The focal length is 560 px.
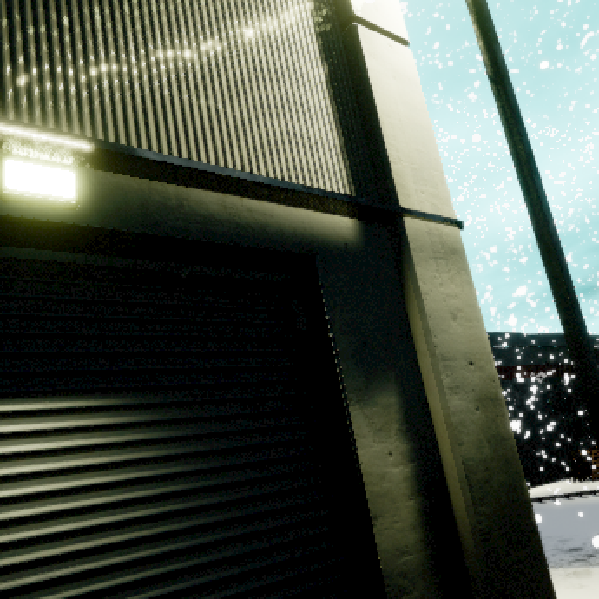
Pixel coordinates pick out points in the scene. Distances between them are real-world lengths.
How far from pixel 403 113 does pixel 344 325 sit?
114 inches

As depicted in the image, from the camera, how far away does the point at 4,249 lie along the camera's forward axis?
4.30m

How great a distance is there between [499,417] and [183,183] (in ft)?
12.4

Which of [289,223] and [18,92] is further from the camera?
[289,223]

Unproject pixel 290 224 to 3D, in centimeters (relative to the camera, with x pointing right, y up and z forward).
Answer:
(-5, 66, 530)

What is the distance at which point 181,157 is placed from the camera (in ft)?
16.2

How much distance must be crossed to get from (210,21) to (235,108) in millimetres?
941

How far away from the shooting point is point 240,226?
4.97 metres

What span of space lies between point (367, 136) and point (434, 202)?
3.45 ft

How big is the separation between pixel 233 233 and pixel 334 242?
1089 mm

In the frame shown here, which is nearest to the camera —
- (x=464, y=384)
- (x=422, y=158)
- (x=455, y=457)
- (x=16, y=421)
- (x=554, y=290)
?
(x=16, y=421)

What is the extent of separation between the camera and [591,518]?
666 inches

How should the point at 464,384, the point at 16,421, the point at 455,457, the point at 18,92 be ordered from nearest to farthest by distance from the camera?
the point at 16,421 → the point at 18,92 → the point at 455,457 → the point at 464,384

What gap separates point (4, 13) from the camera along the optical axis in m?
4.57

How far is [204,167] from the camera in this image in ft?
15.3

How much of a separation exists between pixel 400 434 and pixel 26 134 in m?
3.71

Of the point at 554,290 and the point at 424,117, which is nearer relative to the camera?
the point at 554,290

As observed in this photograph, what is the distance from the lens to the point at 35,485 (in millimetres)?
3672

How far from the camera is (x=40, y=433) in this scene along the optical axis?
12.5ft

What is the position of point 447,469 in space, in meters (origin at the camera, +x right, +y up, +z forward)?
(1.44, -1.65, 5.09)

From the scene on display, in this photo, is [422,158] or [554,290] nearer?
[554,290]

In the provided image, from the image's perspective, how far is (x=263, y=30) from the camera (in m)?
6.14

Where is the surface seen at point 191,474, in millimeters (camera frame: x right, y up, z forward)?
(-805, -1352, 4213)
